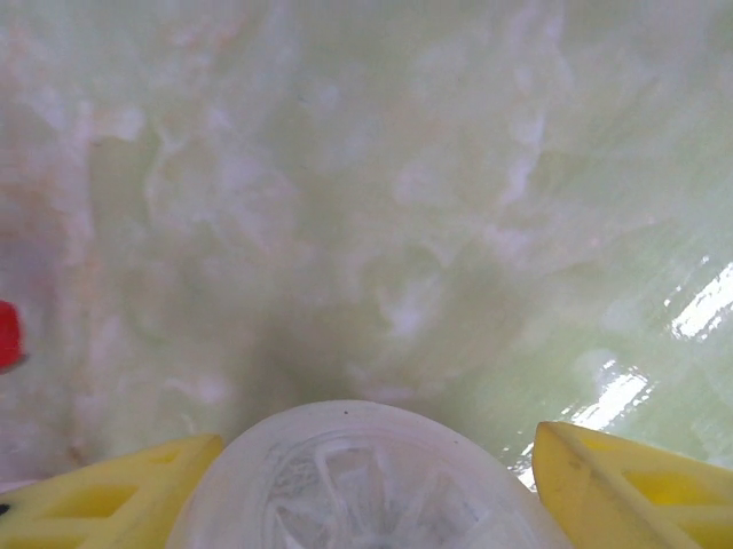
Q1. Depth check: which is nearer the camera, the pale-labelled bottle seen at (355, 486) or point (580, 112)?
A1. The pale-labelled bottle seen at (355, 486).

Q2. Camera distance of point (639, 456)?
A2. Around 7.3 centimetres.

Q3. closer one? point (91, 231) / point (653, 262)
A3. Point (653, 262).

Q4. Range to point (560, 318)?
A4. Around 12.1 centimetres.

